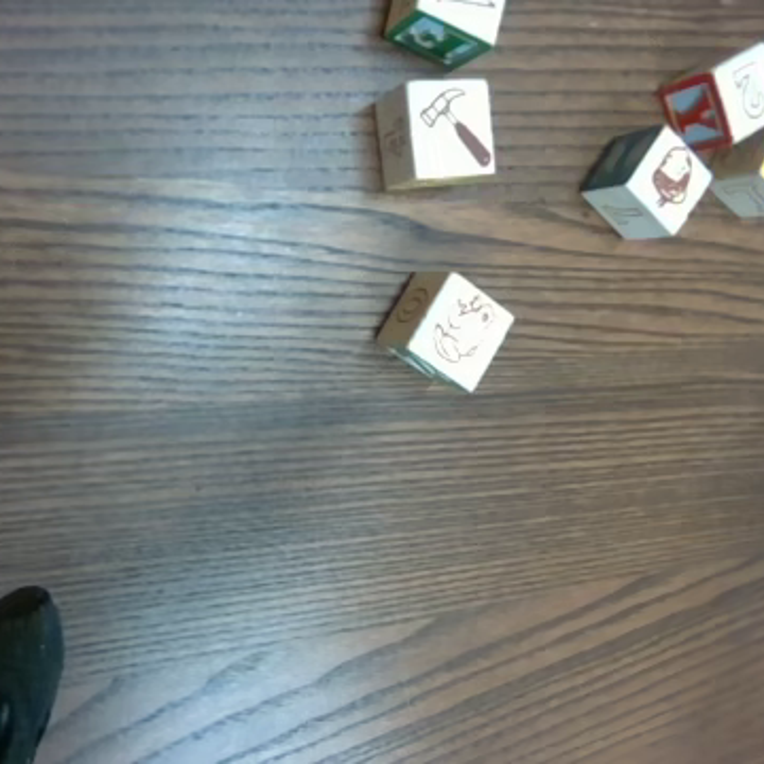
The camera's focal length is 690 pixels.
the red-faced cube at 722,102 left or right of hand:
right
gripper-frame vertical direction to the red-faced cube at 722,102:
up
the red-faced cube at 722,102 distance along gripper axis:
210 millimetres
